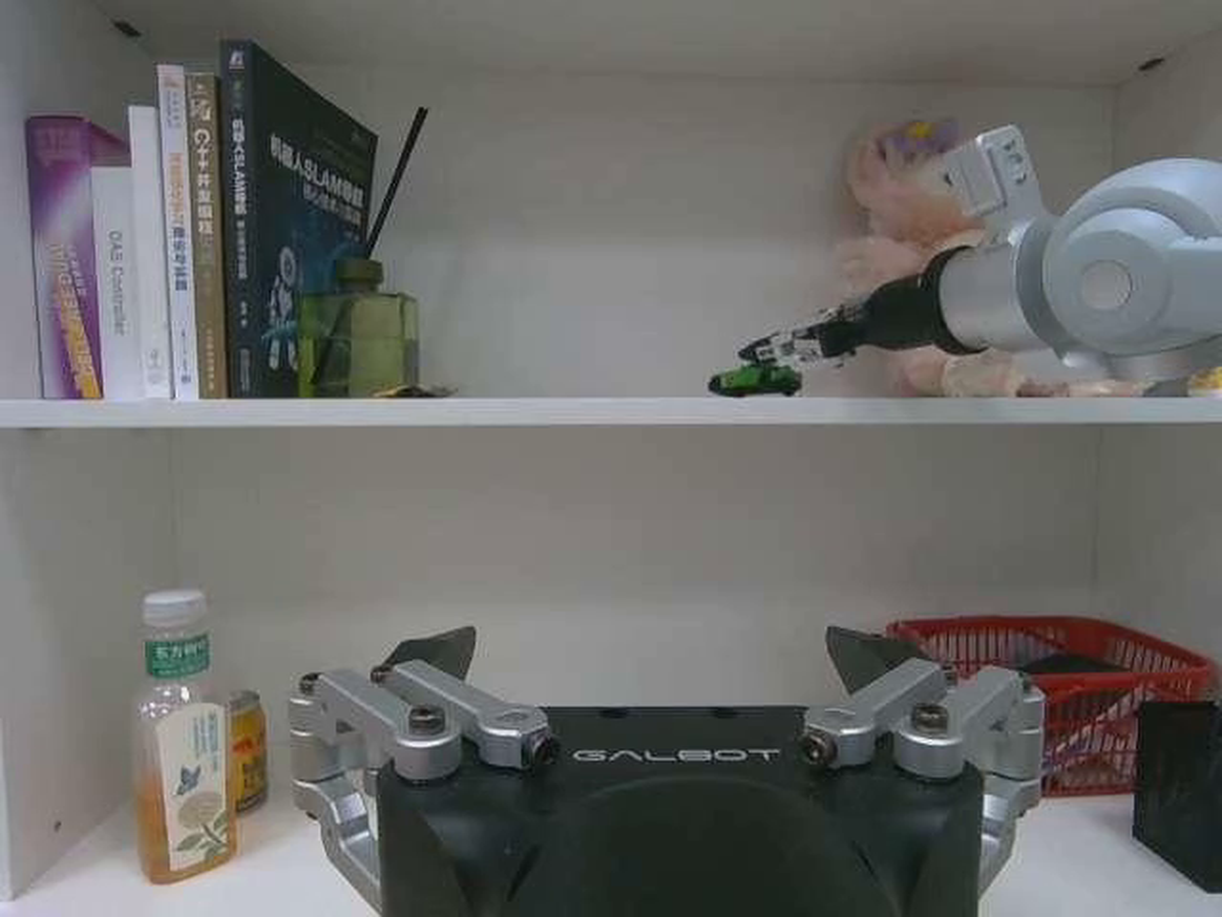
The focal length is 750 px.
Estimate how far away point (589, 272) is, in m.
0.755
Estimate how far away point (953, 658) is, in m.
0.786
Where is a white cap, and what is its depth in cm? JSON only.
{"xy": [176, 606], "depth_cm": 54.3}
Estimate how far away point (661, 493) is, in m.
0.778
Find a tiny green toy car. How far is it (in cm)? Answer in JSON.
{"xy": [749, 381], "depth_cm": 60.2}
